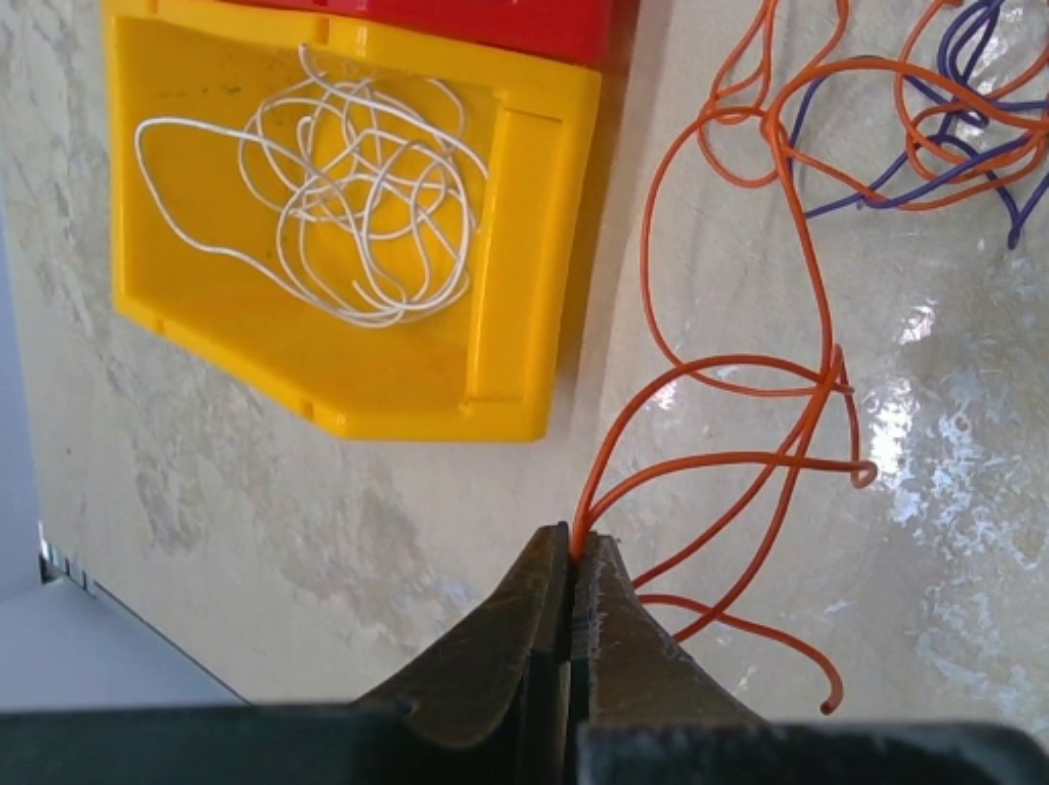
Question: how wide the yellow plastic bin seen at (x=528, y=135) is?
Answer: The yellow plastic bin seen at (x=528, y=135): about 119 millimeters.

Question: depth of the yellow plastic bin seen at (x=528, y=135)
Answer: It's about 230 millimeters away.

